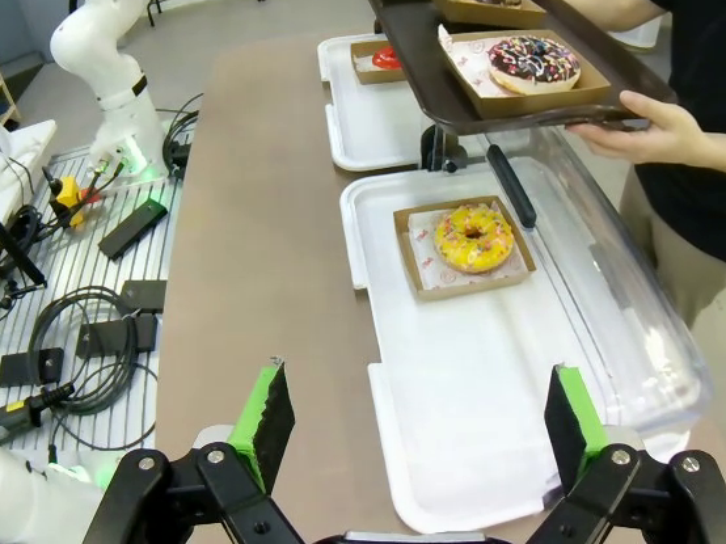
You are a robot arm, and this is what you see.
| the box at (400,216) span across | 149 mm |
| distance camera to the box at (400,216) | 596 mm |
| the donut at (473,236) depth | 569 mm |
